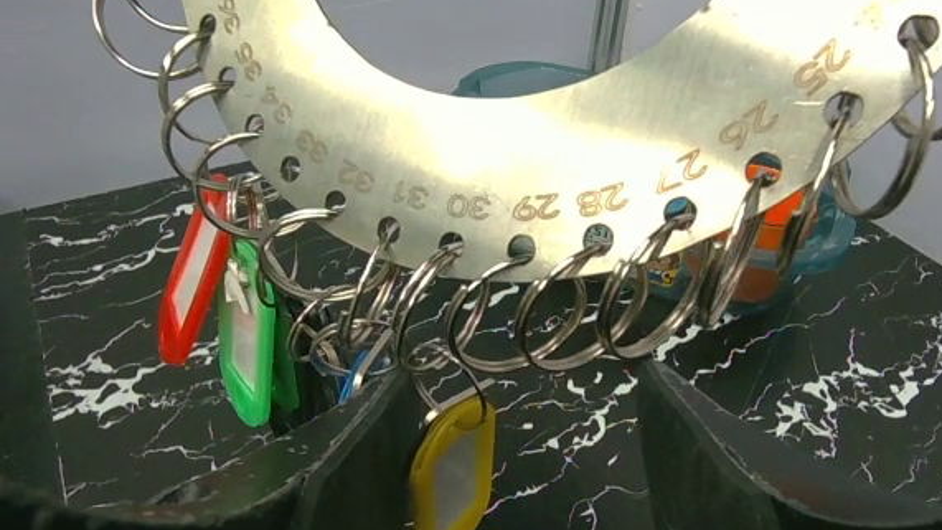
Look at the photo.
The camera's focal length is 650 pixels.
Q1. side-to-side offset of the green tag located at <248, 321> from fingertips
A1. left by 2.3 inches

